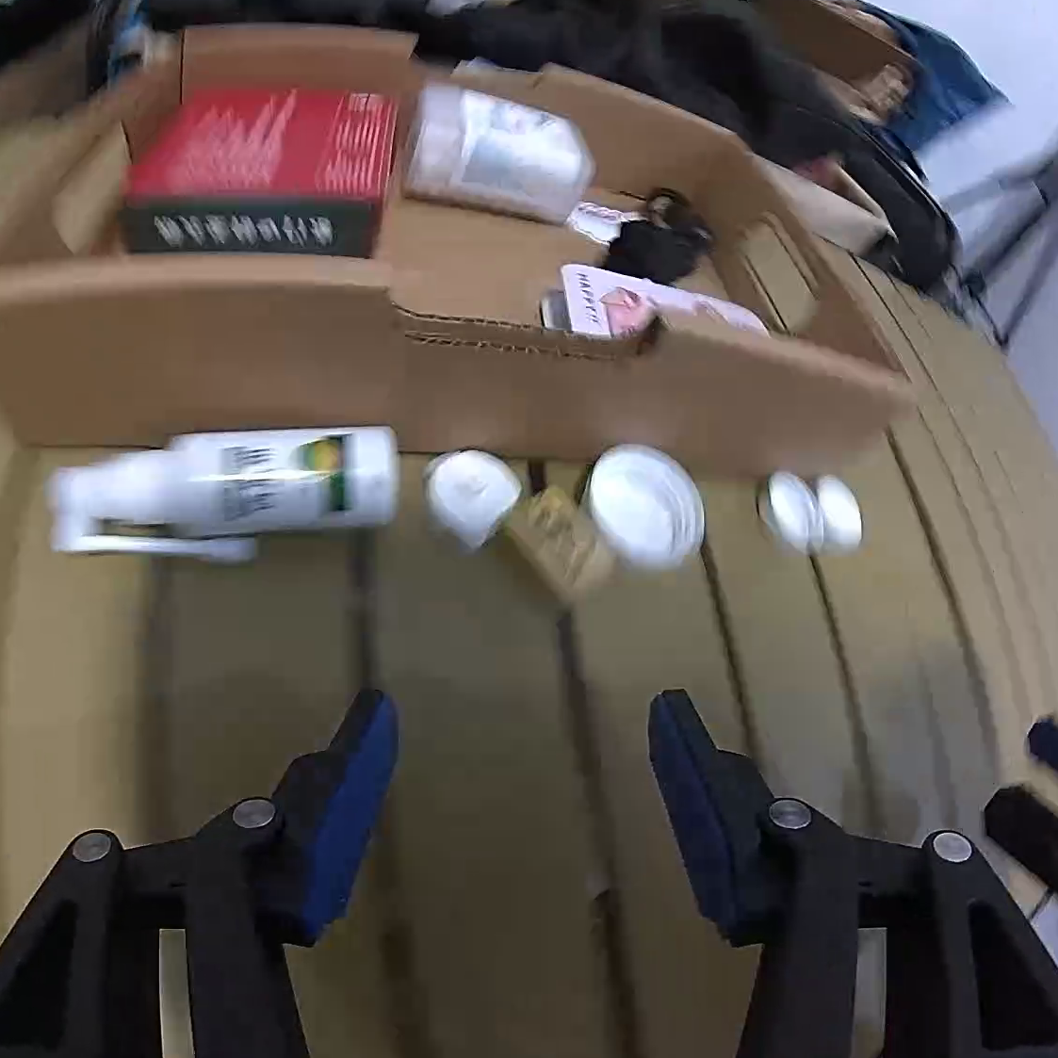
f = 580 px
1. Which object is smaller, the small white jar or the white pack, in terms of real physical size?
The small white jar
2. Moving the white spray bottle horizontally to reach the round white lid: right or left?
Right
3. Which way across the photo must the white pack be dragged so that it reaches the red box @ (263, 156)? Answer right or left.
Left
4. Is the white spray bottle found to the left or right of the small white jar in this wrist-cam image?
Left
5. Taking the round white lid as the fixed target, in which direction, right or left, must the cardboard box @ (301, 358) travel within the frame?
Right
